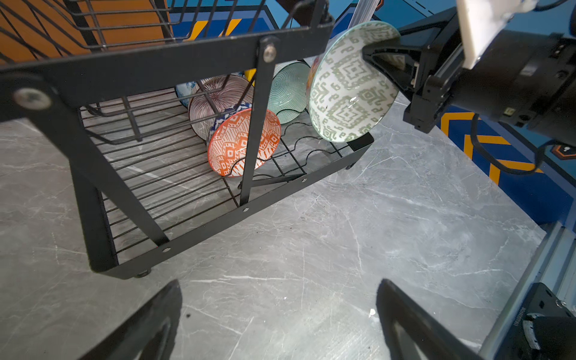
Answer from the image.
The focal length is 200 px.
The lateral offset of the dish rack at column 94, row 60 from the gripper fingertips is 6.7 centimetres to the left.
The fingertips would draw even with the dish rack at column 94, row 60 after a forward move of 2.3 centimetres.
The fingertips would draw even with the green-white patterned bowl at column 352, row 94 after a forward move of 22.1 centimetres.
The left-right offset of the green-white patterned bowl at column 352, row 94 with respect to the end effector is 9.9 centimetres to the right.
